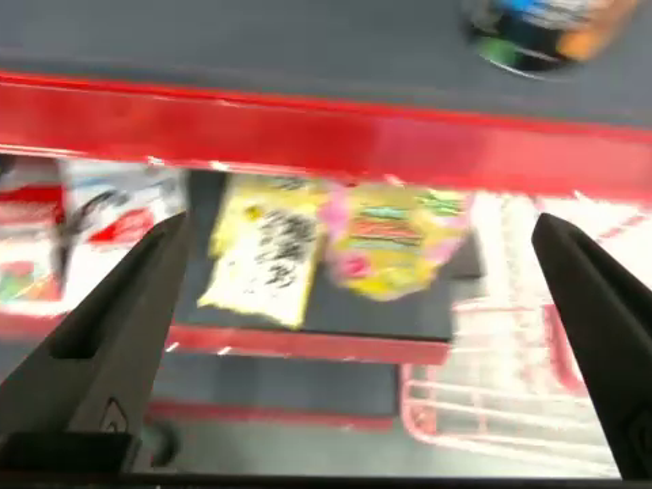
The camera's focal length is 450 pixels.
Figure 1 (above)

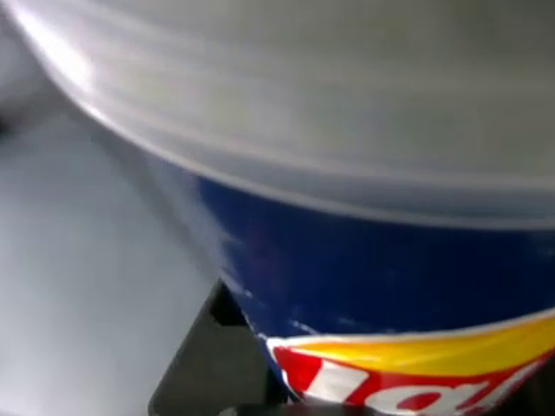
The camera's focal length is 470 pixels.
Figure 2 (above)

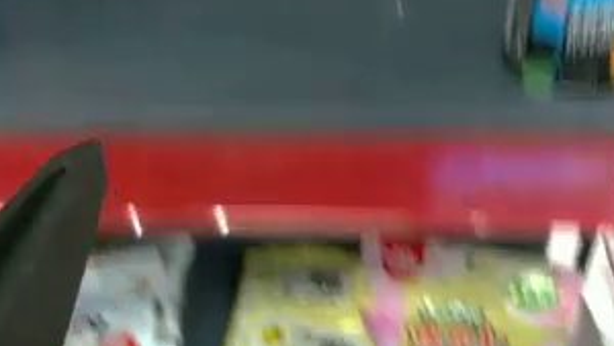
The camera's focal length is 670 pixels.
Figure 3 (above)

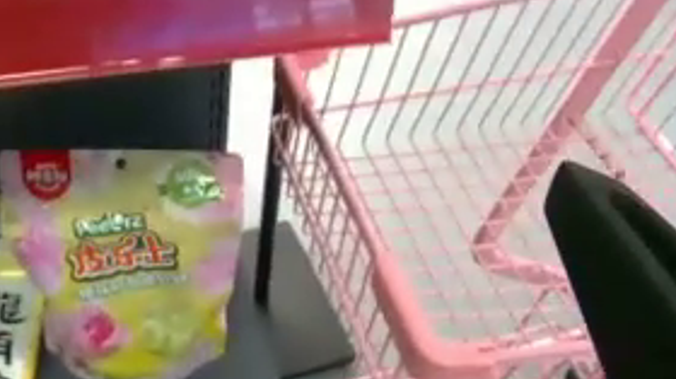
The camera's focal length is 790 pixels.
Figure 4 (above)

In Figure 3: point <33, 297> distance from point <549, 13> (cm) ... 24
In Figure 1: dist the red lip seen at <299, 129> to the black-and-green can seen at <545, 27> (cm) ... 12
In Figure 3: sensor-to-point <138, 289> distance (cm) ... 72
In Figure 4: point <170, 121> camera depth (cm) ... 76
